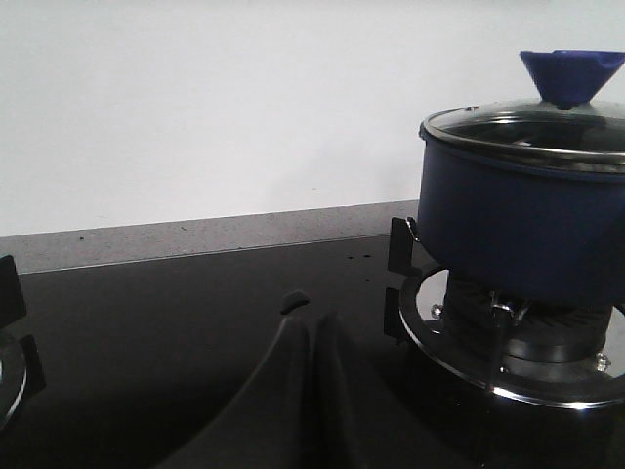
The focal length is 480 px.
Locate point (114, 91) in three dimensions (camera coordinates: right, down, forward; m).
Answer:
(-0.194, -0.121, 0.474)

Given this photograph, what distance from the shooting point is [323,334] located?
0.10 meters

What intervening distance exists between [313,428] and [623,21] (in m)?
0.68

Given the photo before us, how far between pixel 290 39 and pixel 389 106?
5.34 inches

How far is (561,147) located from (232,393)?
23.3cm

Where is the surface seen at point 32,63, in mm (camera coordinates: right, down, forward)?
(-257, -140, 446)

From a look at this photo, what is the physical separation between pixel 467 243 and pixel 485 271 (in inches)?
0.75

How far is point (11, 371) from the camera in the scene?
0.999 feet

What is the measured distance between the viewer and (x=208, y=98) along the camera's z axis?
500 millimetres

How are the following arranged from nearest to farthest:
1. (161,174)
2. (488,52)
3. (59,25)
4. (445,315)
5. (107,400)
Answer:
(107,400)
(445,315)
(59,25)
(161,174)
(488,52)

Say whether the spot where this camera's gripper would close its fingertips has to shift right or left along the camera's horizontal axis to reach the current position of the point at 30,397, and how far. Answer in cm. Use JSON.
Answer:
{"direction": "left", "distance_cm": 17.3}

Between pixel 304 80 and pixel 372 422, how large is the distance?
0.48 meters

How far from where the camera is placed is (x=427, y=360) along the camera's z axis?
1.075ft

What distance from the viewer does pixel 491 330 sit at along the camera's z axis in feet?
1.05

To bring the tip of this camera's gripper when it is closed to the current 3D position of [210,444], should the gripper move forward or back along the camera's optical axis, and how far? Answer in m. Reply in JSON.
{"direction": "back", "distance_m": 0.052}

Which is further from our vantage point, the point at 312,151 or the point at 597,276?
the point at 312,151

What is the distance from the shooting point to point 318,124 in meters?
0.54

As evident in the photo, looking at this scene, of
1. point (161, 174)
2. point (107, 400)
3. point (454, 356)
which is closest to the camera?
point (107, 400)

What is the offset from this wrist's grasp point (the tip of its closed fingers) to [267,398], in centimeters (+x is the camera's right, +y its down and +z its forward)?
(-0.7, -0.4, -3.9)

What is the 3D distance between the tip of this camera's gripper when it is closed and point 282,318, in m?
0.26

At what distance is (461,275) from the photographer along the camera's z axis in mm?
306

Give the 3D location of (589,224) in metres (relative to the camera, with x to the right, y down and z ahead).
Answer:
(0.137, 0.005, 0.242)

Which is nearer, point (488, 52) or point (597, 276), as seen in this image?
point (597, 276)

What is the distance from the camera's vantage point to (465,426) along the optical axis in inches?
10.90

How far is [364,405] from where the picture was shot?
0.08 metres

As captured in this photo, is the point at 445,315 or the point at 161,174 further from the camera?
the point at 161,174

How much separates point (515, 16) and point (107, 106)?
0.45 metres
